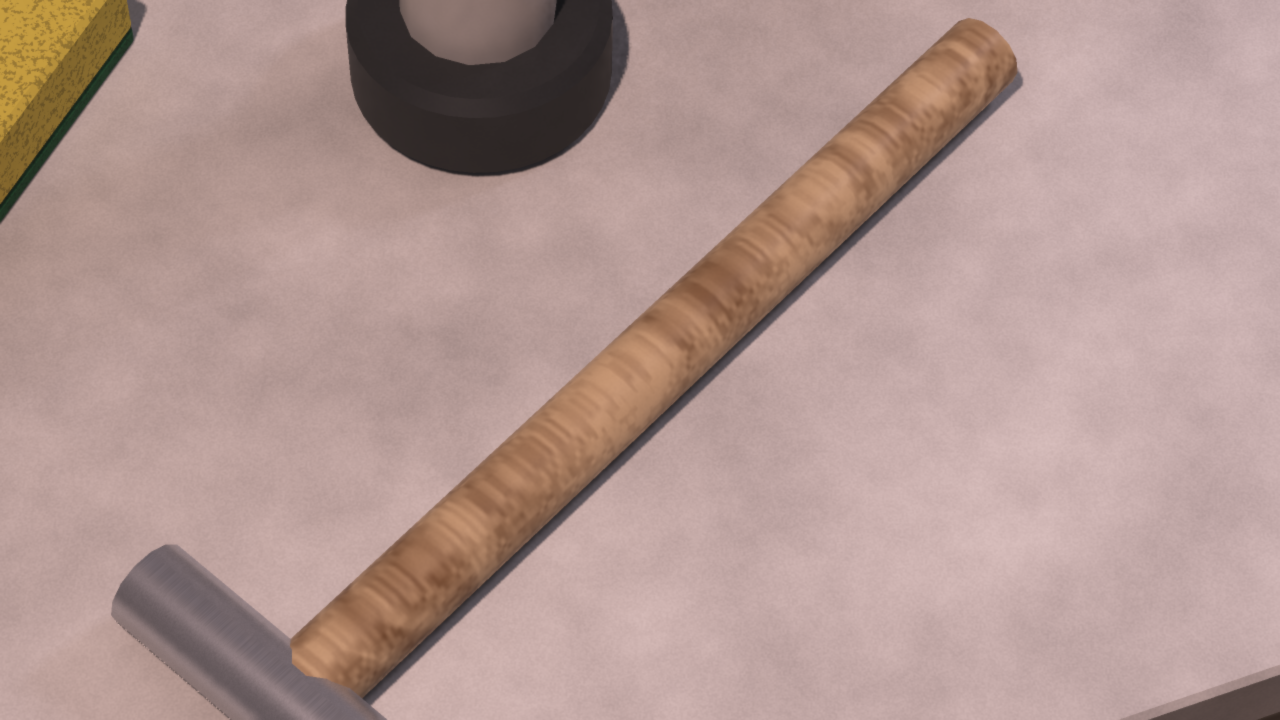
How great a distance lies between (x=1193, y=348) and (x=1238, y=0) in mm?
136

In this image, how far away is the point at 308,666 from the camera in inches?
33.51

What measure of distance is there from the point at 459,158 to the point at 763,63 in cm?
10.5

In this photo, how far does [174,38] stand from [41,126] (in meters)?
0.061

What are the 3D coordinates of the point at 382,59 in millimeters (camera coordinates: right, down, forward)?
(-77, -90, 953)

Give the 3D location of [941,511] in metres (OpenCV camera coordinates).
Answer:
(0.086, 0.043, 0.911)

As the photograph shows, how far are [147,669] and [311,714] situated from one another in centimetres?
6.1

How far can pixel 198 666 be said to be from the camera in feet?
2.807

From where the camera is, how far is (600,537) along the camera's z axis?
90.4 cm

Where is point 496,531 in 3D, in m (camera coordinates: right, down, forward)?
(-0.039, 0.047, 0.879)

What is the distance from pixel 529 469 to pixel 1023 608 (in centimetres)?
14.3

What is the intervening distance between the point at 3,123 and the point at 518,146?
152mm

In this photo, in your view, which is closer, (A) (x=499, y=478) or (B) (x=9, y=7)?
(A) (x=499, y=478)

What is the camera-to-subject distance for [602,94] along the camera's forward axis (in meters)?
0.978

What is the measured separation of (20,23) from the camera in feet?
3.152

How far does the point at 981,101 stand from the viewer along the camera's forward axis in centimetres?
97.3

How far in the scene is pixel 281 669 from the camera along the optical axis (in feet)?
2.787

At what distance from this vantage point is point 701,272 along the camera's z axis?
3.037ft

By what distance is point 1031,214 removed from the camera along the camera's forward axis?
96.9cm

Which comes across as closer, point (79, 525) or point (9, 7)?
point (79, 525)
